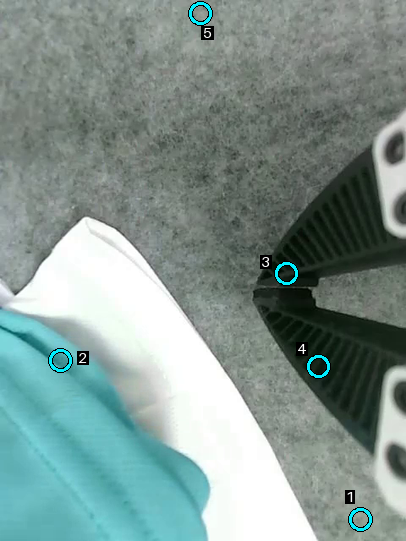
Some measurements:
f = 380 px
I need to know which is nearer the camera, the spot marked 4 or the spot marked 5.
The spot marked 4.

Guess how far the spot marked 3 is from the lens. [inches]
4.3 inches.

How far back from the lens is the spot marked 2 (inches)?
5.2 inches.

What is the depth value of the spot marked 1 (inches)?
5.4 inches.

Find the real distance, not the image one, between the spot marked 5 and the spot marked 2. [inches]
5.2 inches.

